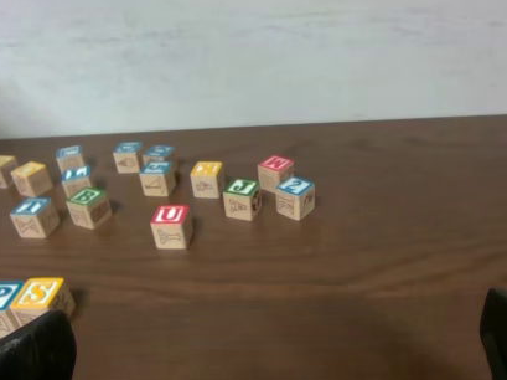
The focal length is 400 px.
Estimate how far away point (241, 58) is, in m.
0.571
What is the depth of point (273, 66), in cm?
57.5
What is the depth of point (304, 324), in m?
0.299
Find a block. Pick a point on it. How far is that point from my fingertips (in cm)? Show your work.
Where the fingertips would meet: at (264, 337), depth ~ 9.5 cm
Block: at (36, 216), depth ~ 39.6 cm
Ahead = object depth - fingertip depth = 39.6 - 9.5 = 30.1 cm
Right of the fingertips ~ -22.6 cm
Down from the fingertips ~ -0.8 cm
Distance = sqrt(ahead**2 + right**2 + down**2) = sqrt(30.1**2 + (-22.6)**2 + (-0.8)**2) = 37.6 cm
